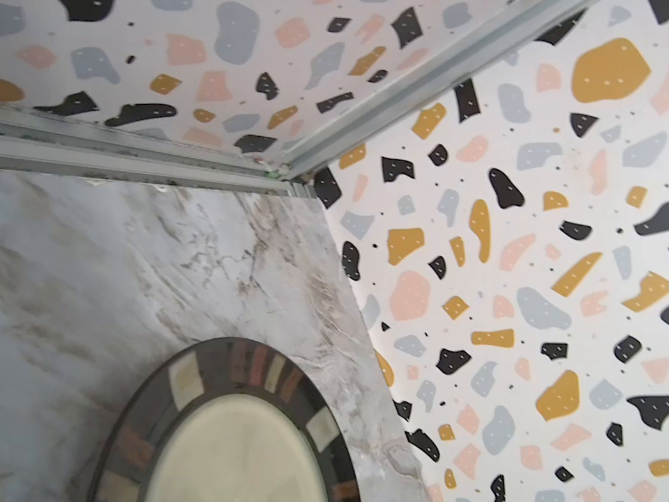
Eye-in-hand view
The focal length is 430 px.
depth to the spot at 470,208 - 511 millimetres
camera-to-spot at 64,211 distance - 248 millimetres
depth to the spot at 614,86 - 449 millimetres
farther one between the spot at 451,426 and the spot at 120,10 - the spot at 451,426
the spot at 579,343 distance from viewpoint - 470 millimetres
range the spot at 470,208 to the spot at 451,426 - 260 millimetres
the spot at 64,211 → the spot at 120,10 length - 117 millimetres
